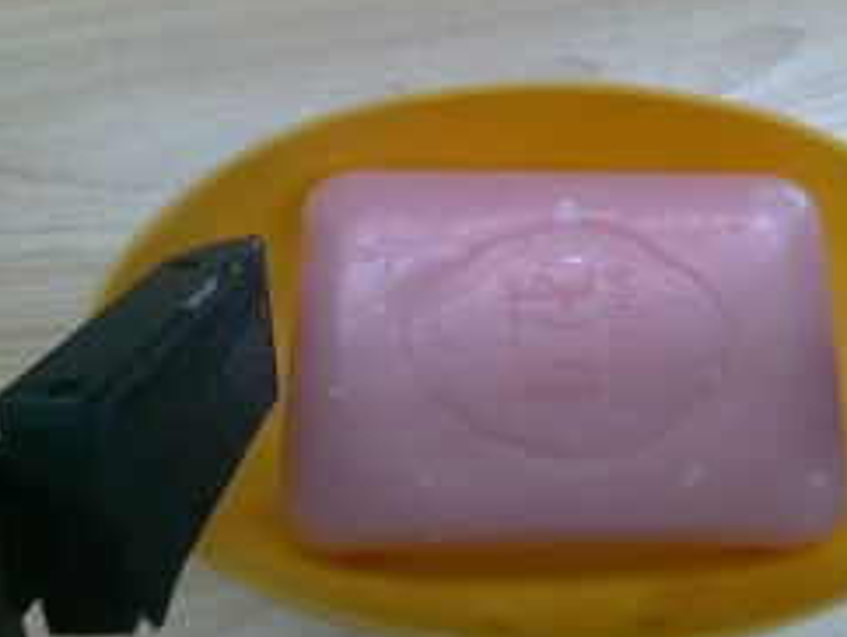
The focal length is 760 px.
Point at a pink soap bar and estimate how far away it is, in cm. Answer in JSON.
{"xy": [565, 383], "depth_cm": 10.0}
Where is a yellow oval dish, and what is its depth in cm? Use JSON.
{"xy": [533, 600], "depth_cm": 10.0}
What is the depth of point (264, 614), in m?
0.141
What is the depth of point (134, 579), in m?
0.064
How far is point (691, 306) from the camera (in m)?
0.104
